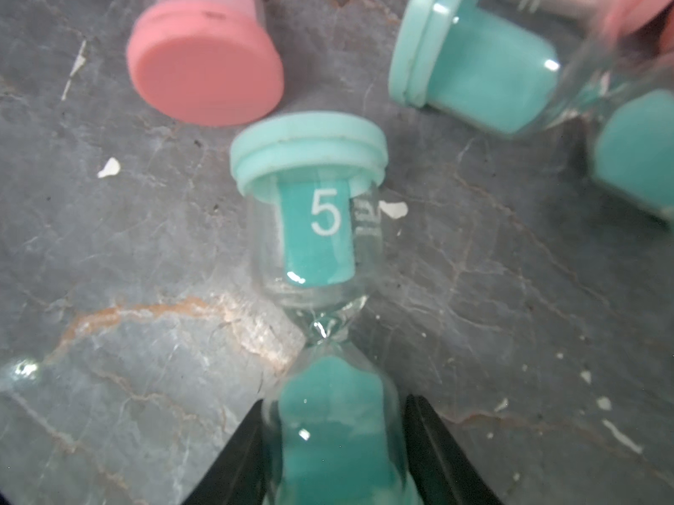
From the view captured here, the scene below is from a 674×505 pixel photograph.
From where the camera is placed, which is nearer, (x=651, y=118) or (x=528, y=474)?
(x=651, y=118)

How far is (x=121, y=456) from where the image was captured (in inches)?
4.56

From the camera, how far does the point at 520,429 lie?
92 mm

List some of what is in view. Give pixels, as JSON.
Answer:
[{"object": "teal hourglass", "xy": [316, 209]}]

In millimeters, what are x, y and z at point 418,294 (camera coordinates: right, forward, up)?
(28, 98, -14)

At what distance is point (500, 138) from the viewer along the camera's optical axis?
9.5 centimetres

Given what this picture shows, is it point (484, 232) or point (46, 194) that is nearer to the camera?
point (484, 232)

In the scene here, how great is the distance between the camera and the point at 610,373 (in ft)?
0.291

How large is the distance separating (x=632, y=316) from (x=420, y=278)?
2.59 inches

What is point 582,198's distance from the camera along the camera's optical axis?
0.298 ft

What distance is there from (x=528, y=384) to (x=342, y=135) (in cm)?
9.4

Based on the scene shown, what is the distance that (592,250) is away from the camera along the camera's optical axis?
90mm

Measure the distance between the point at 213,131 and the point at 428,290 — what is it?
0.326 feet

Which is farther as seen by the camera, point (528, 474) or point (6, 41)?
point (6, 41)

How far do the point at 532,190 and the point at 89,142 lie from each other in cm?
17.4

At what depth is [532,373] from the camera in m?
0.092

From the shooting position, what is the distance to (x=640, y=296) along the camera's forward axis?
8.8 centimetres

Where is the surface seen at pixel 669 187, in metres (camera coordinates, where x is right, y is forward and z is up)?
(0.083, 0.070, 0.015)
